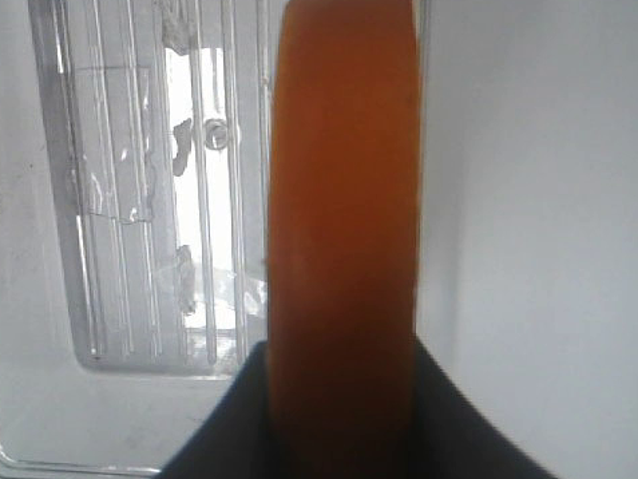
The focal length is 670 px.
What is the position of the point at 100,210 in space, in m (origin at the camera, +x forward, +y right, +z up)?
(0.235, -0.076, 0.010)

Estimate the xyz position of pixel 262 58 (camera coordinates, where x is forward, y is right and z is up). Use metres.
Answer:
(0.212, -0.018, 0.058)

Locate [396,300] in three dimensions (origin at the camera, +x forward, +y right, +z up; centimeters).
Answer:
(8.4, 1.0, -0.8)

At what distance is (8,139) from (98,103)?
1.41 inches

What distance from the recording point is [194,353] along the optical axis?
251 millimetres

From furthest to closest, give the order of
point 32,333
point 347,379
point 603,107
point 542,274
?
point 32,333 > point 542,274 > point 603,107 > point 347,379

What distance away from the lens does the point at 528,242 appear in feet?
0.733

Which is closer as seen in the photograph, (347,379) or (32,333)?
(347,379)

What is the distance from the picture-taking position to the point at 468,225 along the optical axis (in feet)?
0.733

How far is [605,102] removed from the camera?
0.674 ft

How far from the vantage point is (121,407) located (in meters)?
0.263

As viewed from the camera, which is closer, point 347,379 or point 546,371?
point 347,379

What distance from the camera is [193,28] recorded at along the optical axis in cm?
21.1

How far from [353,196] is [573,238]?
0.160 meters

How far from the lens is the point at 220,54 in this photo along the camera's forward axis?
0.698 ft

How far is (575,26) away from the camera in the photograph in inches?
7.84

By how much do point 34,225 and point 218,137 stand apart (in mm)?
76

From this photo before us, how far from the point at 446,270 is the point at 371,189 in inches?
6.03

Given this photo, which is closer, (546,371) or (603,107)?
(603,107)

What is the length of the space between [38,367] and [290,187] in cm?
21.3

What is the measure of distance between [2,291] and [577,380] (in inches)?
8.29

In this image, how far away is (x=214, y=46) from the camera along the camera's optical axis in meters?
0.212

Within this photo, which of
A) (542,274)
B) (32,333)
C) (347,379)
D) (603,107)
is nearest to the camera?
(347,379)
